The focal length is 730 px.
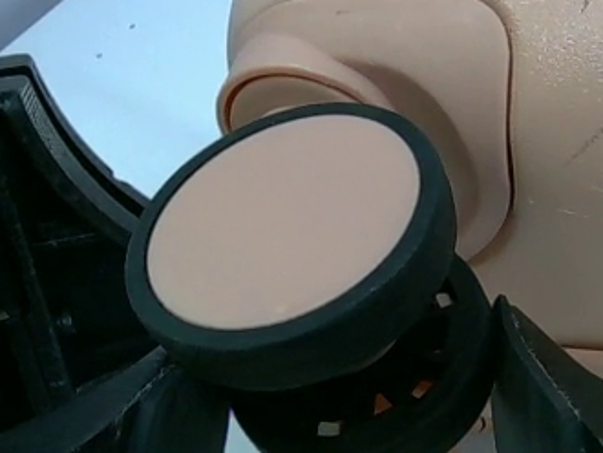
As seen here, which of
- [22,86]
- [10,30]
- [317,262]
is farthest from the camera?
[10,30]

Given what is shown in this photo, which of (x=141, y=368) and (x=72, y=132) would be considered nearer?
(x=141, y=368)

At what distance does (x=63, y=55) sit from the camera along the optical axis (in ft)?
2.01

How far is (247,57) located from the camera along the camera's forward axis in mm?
165

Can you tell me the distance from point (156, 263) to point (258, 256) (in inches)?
0.70

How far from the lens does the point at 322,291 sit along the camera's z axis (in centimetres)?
10.2

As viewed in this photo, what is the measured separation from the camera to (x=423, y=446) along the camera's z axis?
0.382 ft

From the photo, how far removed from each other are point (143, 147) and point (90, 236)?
33.9 cm

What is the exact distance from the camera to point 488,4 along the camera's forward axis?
0.14 metres

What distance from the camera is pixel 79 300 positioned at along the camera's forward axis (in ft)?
0.60

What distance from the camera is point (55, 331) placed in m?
0.18

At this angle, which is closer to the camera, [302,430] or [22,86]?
[302,430]

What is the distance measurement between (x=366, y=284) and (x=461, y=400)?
0.03 metres

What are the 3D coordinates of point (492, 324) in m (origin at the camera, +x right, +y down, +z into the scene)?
(0.036, 0.019, 0.134)

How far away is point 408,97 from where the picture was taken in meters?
0.15

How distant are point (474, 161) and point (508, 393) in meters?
0.06

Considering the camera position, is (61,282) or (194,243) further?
(61,282)

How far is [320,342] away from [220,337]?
1.4 centimetres

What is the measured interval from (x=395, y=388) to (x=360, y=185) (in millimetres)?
34

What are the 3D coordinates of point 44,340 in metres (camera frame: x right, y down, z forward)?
(-0.061, 0.028, 0.181)

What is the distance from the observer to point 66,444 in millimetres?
85

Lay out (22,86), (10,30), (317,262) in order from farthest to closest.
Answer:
(10,30)
(22,86)
(317,262)

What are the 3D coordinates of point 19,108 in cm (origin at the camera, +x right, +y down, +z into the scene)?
(-6.0, -2.5, 16.2)
